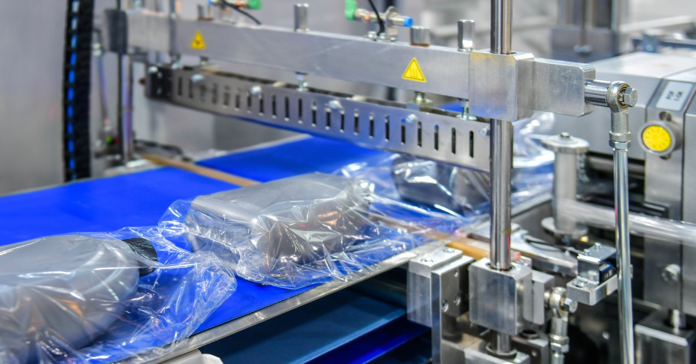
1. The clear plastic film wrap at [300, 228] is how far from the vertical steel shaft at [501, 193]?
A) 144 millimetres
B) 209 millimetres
B
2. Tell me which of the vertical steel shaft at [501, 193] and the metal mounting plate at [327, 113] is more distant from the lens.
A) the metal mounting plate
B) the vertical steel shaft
A
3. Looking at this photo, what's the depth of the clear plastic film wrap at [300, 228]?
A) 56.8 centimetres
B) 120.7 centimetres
B
